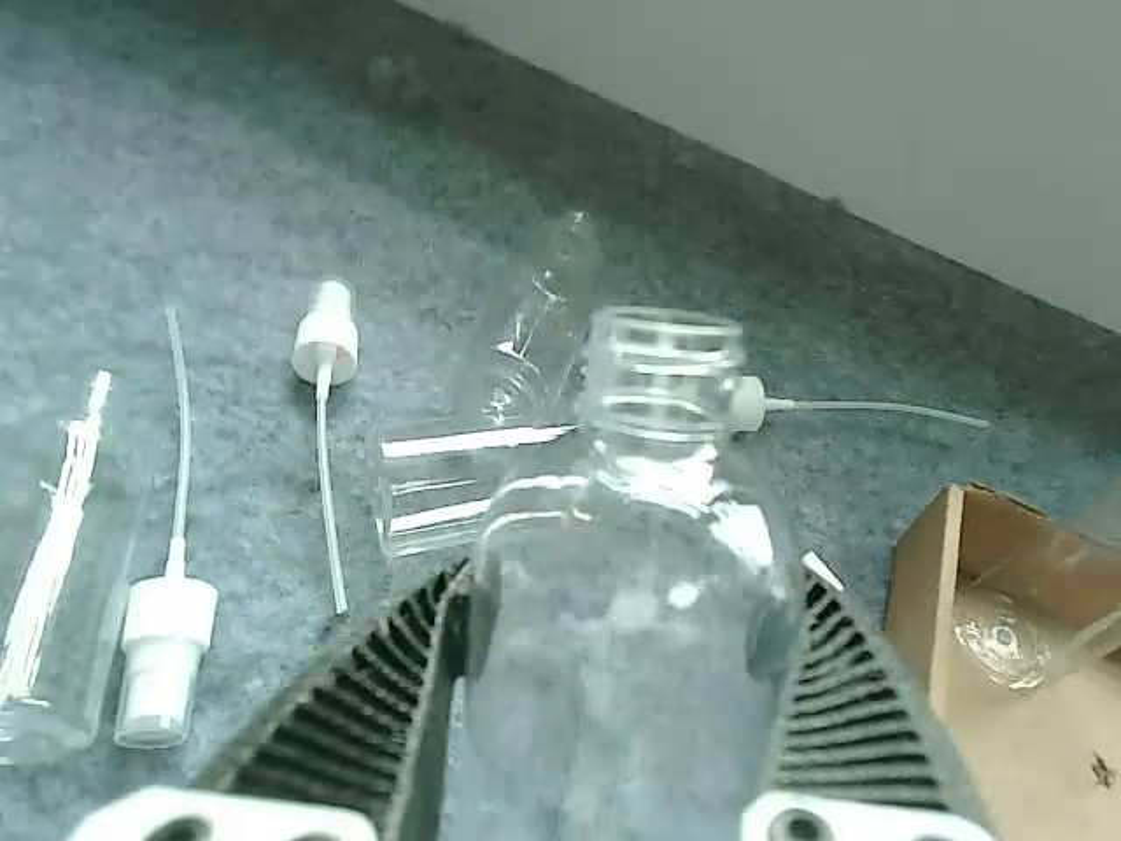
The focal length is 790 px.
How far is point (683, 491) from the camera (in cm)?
10.8
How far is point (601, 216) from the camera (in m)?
0.410
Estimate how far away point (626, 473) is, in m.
0.109
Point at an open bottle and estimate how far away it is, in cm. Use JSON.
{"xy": [652, 528], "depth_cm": 10.7}
